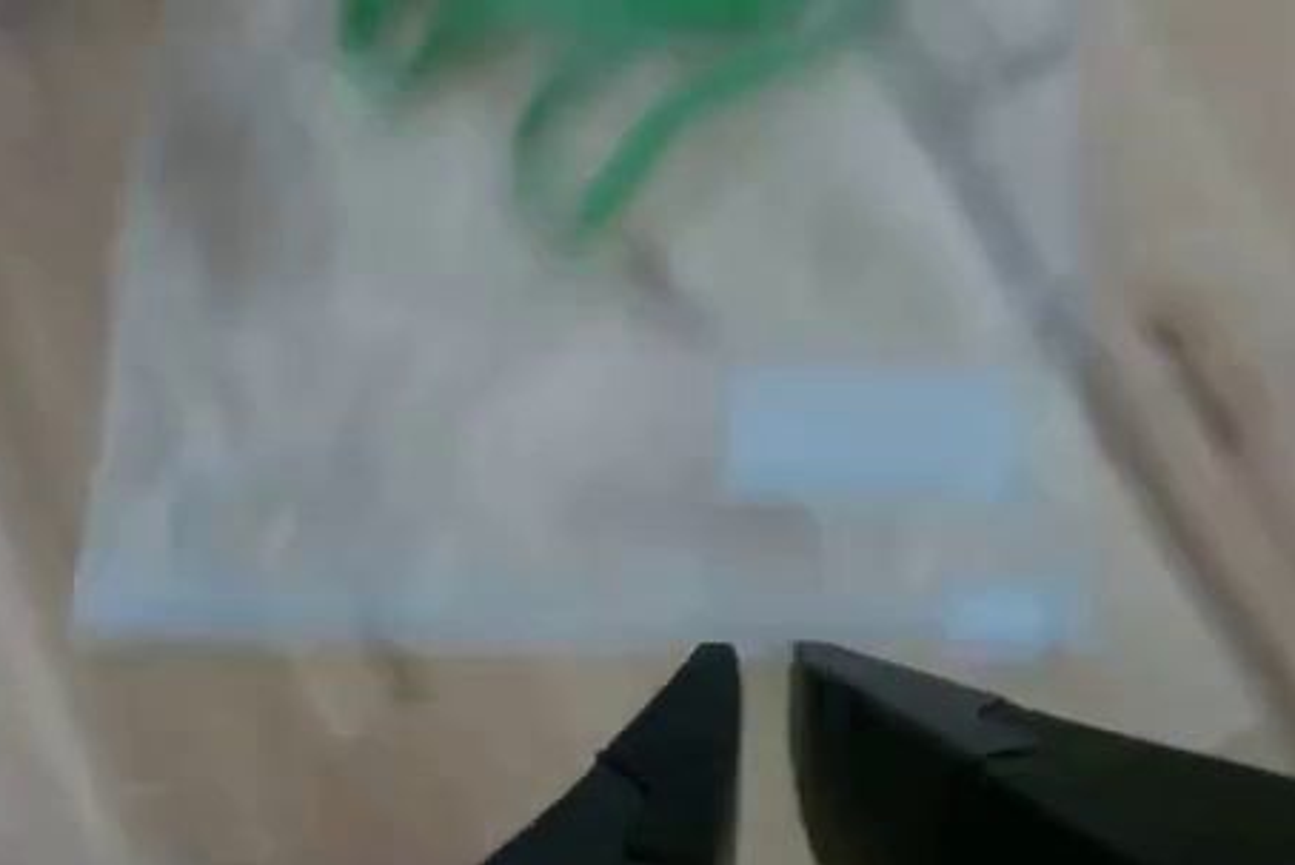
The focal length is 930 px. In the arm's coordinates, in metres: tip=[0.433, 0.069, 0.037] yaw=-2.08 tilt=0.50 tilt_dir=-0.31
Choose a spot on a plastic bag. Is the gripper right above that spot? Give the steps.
Plastic bag: pixel (469, 438)
Going straight down, the gripper lands at: (766, 668)
Error right in the image: about -0.049 m
Error up in the image: about 0.038 m
Image right, in the arm's axes = (cos(yaw), sin(yaw)) = (cos(-2.08), sin(-2.08)) = (-0.487, -0.873)
Image up, in the arm's axes = (-sin(yaw), cos(yaw)) = (0.873, -0.487)
Move = error right * image right + error up * image up = -0.049 * (-0.487, -0.873) + 0.038 * (0.873, -0.487) = (0.057, 0.024) m
New position = tip + move = (0.433, 0.069) + (0.057, 0.024) = (0.490, 0.093) m
Distance to move = sqrt(0.057^2 + 0.024^2) = 0.062 m
Lined up (within 0.02 m)? 0.062 >= 0.02, so no
